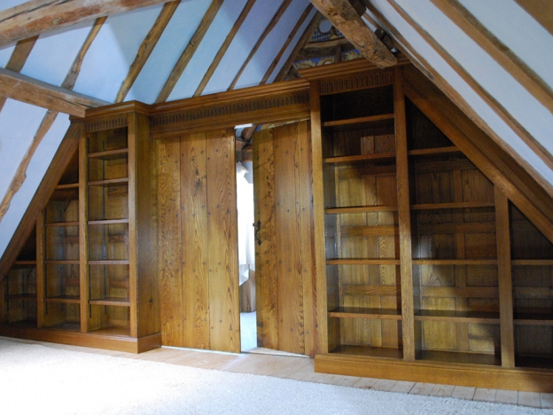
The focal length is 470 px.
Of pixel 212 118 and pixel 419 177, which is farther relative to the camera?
pixel 212 118

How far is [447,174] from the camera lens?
334cm

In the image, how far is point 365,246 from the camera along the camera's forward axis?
3.61 meters

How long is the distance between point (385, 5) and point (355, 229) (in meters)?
1.84

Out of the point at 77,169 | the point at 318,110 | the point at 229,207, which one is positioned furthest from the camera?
the point at 77,169

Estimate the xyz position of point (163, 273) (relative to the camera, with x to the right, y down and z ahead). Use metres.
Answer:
(-1.05, 0.62, 4.40)

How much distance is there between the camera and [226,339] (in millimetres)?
4069

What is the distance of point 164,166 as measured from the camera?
4.45 metres

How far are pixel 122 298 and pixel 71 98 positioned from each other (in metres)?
1.93

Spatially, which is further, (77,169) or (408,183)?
(77,169)

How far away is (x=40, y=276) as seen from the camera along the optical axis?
482cm

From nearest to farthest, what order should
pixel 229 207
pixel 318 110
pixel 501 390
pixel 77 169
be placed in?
1. pixel 501 390
2. pixel 318 110
3. pixel 229 207
4. pixel 77 169

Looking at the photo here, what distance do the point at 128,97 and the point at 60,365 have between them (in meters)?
2.44

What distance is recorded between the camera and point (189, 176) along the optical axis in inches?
170

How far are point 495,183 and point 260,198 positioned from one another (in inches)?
76.0

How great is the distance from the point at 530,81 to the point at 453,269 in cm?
240

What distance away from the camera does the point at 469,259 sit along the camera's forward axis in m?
3.10

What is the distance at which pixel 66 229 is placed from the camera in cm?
513

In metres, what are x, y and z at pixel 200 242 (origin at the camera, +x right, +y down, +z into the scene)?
(-0.68, 0.31, 4.22)

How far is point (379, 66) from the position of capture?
10.2 feet

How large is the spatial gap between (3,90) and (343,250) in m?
2.91

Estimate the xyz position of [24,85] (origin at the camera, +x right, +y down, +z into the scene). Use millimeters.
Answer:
(-2000, -967, 3772)
